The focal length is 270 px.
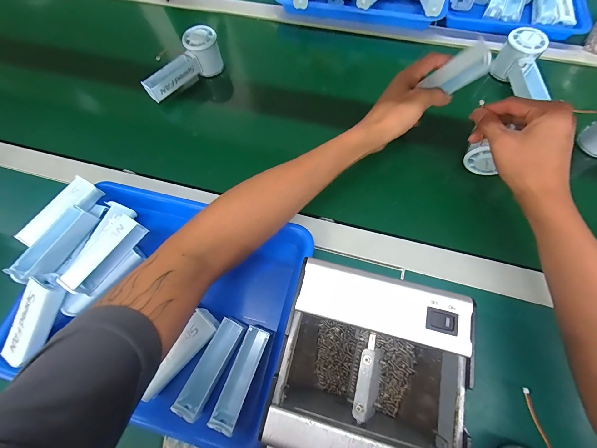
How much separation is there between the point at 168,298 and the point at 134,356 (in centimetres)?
4.7

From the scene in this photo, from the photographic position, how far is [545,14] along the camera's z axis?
0.461 meters

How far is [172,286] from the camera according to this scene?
22.1 centimetres

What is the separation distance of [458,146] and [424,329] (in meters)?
0.380

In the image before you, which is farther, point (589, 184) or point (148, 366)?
point (589, 184)

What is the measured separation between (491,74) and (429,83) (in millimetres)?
216

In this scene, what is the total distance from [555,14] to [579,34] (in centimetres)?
5.9

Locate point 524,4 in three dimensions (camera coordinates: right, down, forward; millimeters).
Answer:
(432, -418, 505)

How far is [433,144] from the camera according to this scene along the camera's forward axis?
1.527 ft

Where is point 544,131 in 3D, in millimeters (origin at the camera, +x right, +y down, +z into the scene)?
(250, -94, 269)

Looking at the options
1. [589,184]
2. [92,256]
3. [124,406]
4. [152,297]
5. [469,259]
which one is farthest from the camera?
[589,184]

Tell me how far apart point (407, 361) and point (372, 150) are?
23.7 cm

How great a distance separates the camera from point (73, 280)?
30.1 centimetres

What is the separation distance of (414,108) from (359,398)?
304 mm

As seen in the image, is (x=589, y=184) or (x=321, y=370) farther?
(x=589, y=184)

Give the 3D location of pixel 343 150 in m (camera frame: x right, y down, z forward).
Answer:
(0.053, -0.087, 0.312)

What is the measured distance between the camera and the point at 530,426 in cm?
26.1

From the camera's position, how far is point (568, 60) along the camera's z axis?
1.616 ft

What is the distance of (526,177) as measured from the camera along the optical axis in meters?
0.278

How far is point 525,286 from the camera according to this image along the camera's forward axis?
0.328 meters

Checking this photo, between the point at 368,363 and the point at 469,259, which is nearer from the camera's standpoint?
the point at 368,363

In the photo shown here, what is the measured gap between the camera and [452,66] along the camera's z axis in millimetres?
333

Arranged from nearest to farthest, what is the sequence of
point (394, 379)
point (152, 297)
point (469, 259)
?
point (152, 297) → point (394, 379) → point (469, 259)
